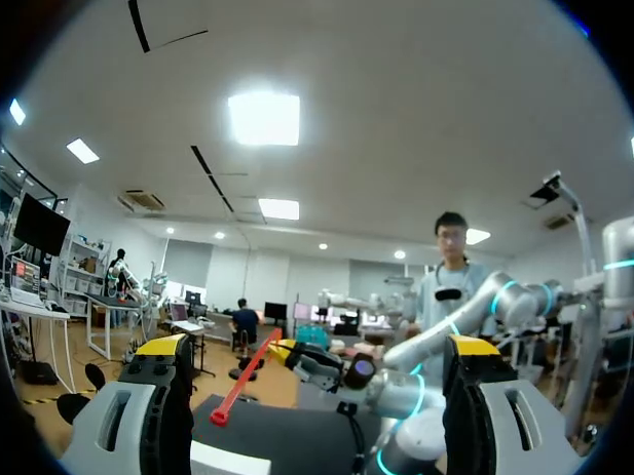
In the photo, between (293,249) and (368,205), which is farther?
(293,249)

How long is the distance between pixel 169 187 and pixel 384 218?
3.515 meters

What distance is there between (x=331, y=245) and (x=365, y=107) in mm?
3453

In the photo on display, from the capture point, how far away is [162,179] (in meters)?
2.554

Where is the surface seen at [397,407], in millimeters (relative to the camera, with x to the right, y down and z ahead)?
(141, 300, 278)

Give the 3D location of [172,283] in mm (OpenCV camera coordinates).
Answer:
(-4193, 1291, 5190)

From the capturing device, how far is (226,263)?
5407mm

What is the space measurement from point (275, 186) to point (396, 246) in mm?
2883

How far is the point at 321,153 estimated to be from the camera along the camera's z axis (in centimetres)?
213.1

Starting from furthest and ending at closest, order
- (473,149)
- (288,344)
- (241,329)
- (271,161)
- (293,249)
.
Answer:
1. (293,249)
2. (241,329)
3. (271,161)
4. (473,149)
5. (288,344)

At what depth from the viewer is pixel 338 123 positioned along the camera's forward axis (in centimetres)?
171.1

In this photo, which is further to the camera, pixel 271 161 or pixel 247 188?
pixel 247 188

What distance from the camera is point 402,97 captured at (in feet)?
4.369

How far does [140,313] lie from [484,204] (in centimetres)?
498.7

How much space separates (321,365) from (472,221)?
152.73 inches

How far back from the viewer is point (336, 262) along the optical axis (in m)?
5.465

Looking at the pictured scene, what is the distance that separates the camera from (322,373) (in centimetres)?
31.8

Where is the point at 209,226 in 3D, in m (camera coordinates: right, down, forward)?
(-2.252, -0.251, 4.162)

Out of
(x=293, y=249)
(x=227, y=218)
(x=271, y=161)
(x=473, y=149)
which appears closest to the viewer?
(x=473, y=149)

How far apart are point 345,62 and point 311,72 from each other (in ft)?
0.834

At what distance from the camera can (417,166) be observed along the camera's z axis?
2124 millimetres

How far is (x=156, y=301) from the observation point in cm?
239.5

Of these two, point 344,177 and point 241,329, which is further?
point 241,329
